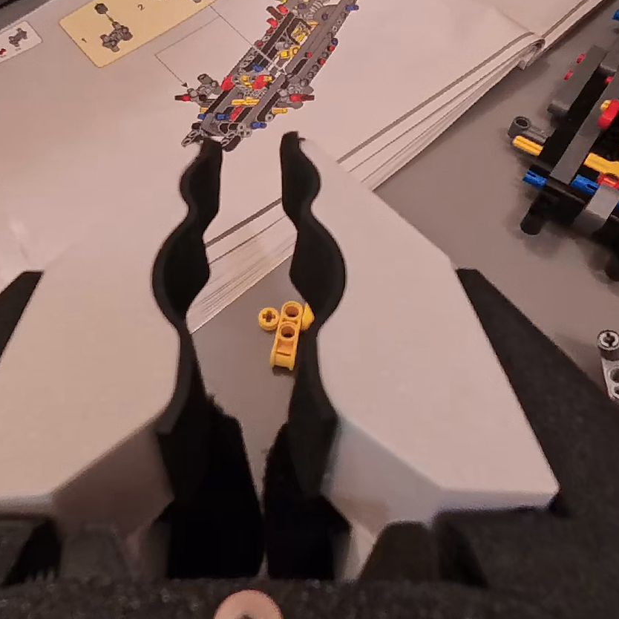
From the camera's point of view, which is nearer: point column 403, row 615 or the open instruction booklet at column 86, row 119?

point column 403, row 615

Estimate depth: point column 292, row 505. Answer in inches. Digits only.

7.3

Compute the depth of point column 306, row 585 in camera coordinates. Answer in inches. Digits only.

2.3

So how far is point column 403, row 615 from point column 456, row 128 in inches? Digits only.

9.7

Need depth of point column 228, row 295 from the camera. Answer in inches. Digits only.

8.6

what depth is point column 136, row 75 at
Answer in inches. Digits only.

10.7

